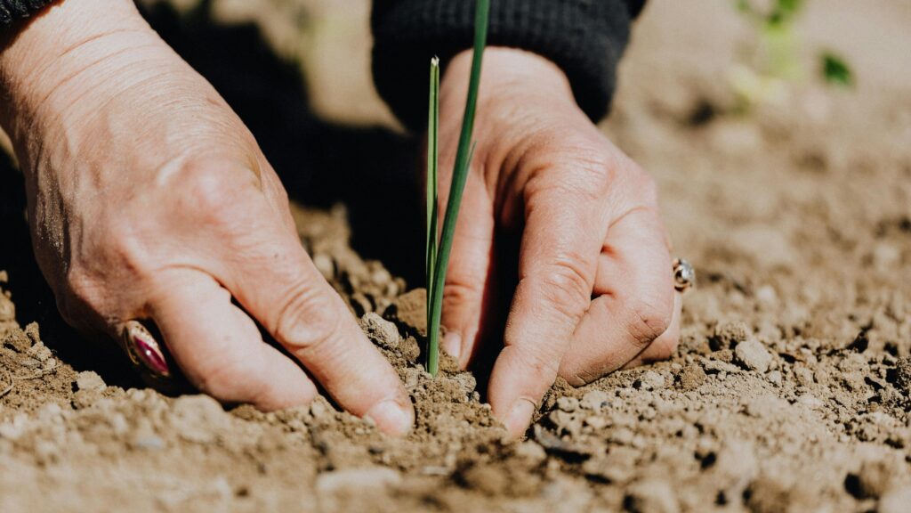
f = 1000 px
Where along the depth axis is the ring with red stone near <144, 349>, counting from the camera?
~0.282 metres
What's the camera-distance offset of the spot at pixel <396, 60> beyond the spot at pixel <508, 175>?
~0.090 metres
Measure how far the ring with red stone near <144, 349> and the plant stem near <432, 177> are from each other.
~0.096 metres
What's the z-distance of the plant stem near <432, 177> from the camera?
~0.297 metres
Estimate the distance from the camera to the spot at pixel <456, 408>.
~0.303 metres
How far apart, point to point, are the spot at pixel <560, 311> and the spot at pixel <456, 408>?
~0.044 metres
